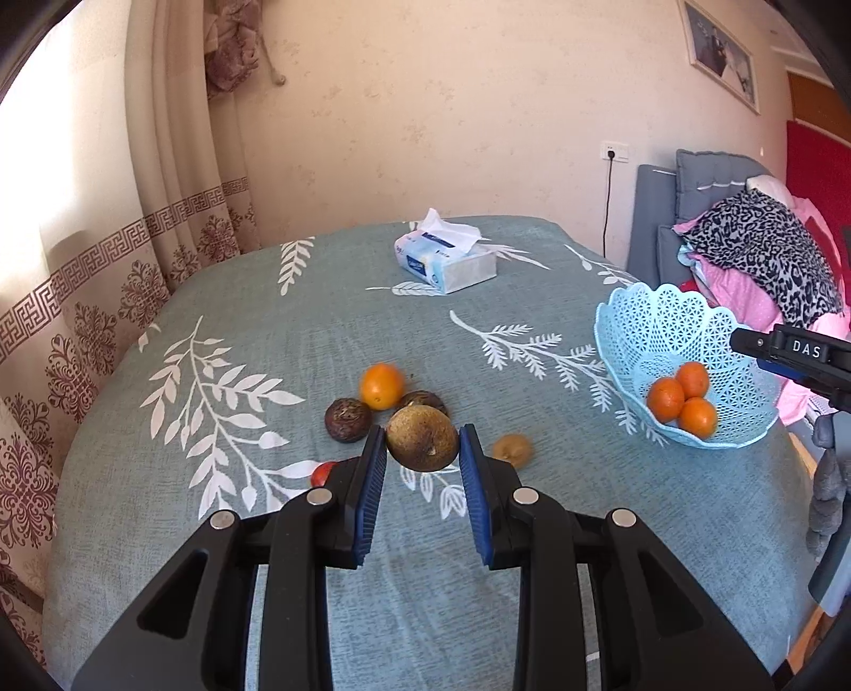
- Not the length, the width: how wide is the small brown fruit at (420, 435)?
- 24 mm
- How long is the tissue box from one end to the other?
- 144 mm
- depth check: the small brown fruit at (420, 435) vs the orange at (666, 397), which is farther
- the orange
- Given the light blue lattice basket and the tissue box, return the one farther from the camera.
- the tissue box
